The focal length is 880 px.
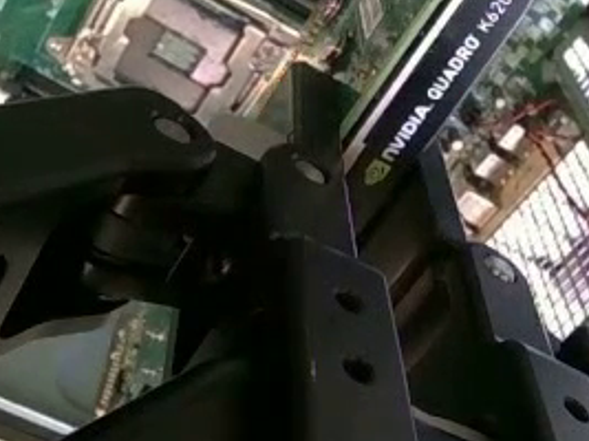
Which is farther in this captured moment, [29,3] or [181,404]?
[29,3]

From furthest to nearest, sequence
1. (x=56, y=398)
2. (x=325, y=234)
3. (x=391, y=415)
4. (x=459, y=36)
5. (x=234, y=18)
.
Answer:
1. (x=234, y=18)
2. (x=56, y=398)
3. (x=459, y=36)
4. (x=325, y=234)
5. (x=391, y=415)

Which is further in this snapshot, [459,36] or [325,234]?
[459,36]

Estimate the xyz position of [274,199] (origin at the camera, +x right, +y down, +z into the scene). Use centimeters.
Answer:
(-0.2, -0.3, 10.8)

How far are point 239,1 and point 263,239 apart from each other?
290mm

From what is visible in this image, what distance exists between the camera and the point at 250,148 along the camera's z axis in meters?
0.127

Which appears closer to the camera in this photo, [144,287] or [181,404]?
[181,404]

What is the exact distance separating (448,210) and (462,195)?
0.276 metres

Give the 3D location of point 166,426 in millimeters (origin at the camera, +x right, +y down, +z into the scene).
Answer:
(-11, 18, 76)

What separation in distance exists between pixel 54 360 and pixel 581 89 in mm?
237

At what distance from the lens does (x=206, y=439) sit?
0.252ft

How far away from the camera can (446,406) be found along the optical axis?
104mm

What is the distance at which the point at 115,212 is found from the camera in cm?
10.4

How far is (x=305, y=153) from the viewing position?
0.121m

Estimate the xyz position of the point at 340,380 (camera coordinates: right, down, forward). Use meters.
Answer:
(0.004, 0.014, 0.080)

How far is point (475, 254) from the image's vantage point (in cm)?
12.1

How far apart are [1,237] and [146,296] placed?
27 millimetres

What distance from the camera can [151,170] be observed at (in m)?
0.102

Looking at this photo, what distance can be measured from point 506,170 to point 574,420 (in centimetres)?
32.8

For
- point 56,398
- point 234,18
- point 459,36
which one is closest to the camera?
point 459,36

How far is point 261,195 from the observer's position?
11.0cm

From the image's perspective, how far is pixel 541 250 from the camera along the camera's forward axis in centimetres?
35.9

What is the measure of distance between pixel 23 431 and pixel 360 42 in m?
0.229
